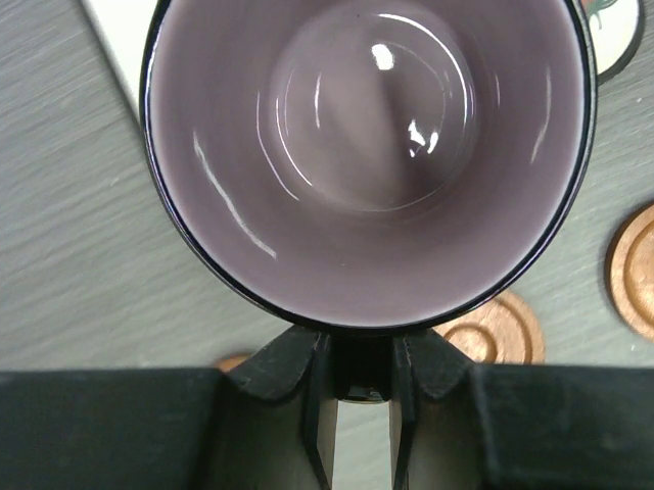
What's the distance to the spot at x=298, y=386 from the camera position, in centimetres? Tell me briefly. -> Relative to the camera, the spot at x=298, y=386 sits at a depth of 7.5 centimetres.
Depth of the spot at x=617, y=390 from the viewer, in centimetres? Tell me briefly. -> The camera sees the spot at x=617, y=390 at a depth of 3.1 centimetres.
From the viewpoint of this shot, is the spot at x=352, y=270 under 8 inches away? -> yes
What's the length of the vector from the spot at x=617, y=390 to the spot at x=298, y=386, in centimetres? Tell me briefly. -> The spot at x=617, y=390 and the spot at x=298, y=386 sit about 5.3 centimetres from each other.
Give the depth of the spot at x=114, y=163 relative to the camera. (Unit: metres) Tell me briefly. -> The spot at x=114, y=163 sits 0.360 metres from the camera.
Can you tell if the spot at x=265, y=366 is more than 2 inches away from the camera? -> yes
